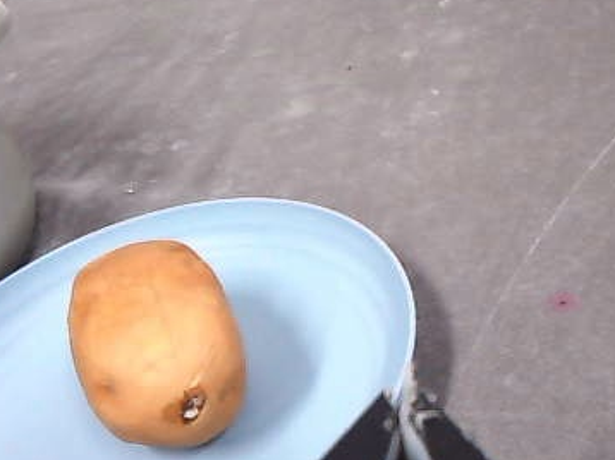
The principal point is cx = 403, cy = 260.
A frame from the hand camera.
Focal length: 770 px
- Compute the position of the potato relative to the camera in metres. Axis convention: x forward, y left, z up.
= 0.240, 0.077, -0.024
